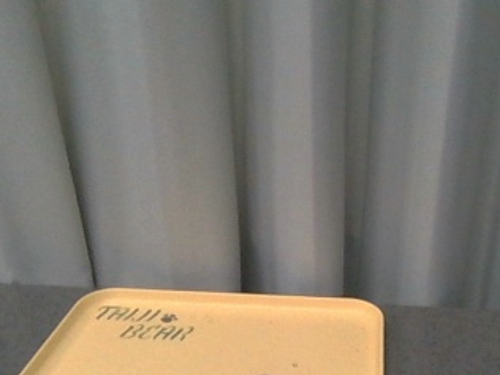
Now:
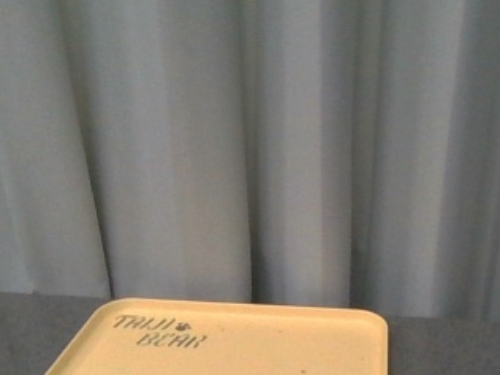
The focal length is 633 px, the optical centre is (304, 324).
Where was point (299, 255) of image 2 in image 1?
[290, 242]
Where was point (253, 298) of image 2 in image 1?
[243, 287]
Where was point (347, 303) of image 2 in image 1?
[341, 291]
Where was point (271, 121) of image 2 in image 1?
[259, 100]
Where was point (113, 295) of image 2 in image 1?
[96, 284]
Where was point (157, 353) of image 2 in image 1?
[141, 347]
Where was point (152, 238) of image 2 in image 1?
[136, 225]
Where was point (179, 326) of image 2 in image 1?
[165, 318]
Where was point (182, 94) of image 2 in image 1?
[165, 72]
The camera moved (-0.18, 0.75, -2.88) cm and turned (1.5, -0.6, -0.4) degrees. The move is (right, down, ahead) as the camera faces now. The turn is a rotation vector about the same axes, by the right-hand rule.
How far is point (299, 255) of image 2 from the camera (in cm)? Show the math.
In image 1: (290, 242)
Lens distortion: small
With the camera's turn undone = (290, 242) rotated by (-1.5, 0.6, 0.4) degrees = (297, 259)
Shift in y = 259 − 255 = 4 px, too small to triangulate
Depth by eye ≈ 69.2 cm
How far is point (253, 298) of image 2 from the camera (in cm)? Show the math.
In image 1: (243, 287)
Lens distortion: small
With the camera's turn undone = (243, 287) rotated by (-1.5, 0.6, 0.4) degrees = (250, 303)
Shift in y = 303 − 298 = 5 px, too small to triangulate
Depth by eye ≈ 75.2 cm
